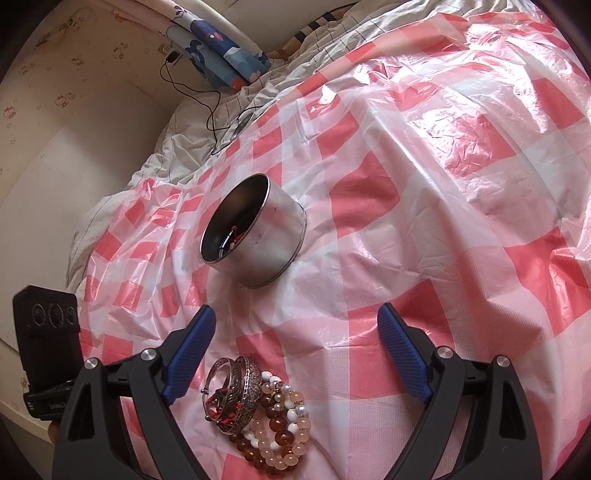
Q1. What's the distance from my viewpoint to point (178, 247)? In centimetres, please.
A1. It's about 35.6 cm away.

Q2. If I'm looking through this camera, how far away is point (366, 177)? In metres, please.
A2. Somewhere near 0.163 m.

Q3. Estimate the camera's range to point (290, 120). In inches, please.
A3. I'd say 13.2 in.

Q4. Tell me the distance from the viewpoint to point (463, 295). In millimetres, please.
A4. Somewhere near 79 mm.

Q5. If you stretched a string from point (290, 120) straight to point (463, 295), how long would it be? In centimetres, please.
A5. 35.4 cm or so.

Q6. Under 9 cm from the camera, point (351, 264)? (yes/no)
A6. no

